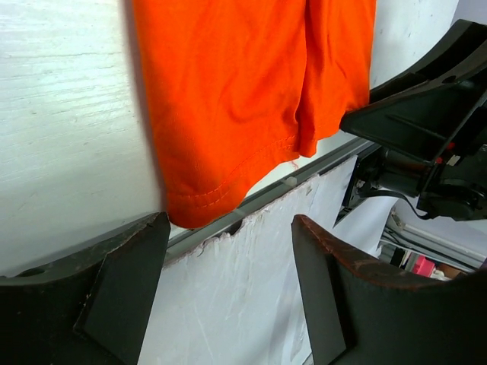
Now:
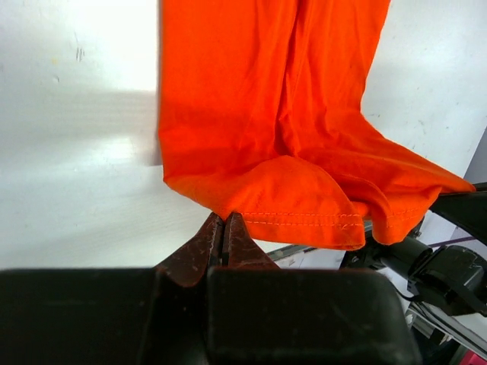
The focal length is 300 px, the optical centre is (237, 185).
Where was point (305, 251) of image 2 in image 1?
[320, 173]
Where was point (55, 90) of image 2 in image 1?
out of view
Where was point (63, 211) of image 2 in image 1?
out of view
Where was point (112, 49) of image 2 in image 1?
out of view
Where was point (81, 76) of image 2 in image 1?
out of view
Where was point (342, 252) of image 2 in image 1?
[349, 174]
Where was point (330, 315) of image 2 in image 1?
on the gripper
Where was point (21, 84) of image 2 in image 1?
out of view
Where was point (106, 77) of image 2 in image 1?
out of view
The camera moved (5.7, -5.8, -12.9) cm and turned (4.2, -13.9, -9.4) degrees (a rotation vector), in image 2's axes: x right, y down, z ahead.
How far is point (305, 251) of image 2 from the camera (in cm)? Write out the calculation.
Match in image 1: (320, 173)
Lens distortion: small
Without the rotation = (320, 173) rotated by (-4.2, 13.9, 9.4) degrees = (405, 217)
Parallax in x = 405 − 305 = 100 px
Pixels from centre = 405 − 237 = 168 px
Depth = (focal length × move right − pixels from centre × move ahead) / parallax = (300 × 5.7 − 168 × (-12.9)) / 100 = (1710 − (-2167.2)) / 100 = 3877.2 / 100 = 38.8 cm
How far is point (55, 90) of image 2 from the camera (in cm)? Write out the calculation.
Match in image 1: out of view, so can't triangulate
Estimated depth ≈ 17.6 cm
